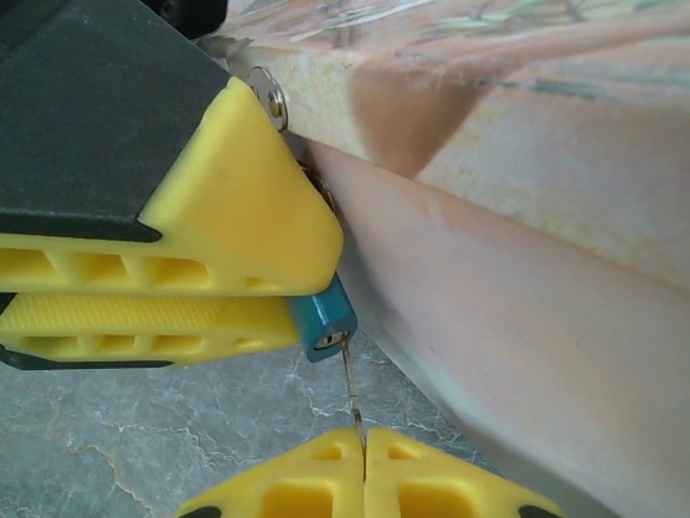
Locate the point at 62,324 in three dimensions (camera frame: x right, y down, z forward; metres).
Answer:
(-0.052, 0.012, 0.092)

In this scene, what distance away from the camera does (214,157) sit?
0.267 feet

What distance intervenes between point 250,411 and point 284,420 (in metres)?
0.022

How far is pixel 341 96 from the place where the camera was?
0.079m

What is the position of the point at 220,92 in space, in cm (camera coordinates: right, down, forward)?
(-2.2, -3.0, 8.9)

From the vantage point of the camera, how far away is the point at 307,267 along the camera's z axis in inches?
3.73

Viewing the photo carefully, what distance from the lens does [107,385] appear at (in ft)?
0.970

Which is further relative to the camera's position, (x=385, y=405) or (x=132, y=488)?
(x=132, y=488)

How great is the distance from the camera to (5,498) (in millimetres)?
278

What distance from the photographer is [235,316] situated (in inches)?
4.02

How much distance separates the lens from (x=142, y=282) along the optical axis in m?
0.081

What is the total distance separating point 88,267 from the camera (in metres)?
0.079

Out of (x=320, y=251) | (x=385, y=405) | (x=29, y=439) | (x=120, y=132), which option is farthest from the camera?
(x=29, y=439)

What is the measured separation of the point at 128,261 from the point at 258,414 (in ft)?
0.549

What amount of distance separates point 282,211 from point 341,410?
0.451ft

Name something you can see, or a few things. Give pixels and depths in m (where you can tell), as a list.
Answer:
- keyhole [327, 340]: 0.107 m
- glossy pink box [561, 287]

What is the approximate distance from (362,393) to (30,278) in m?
0.153

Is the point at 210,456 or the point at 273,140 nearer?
the point at 273,140
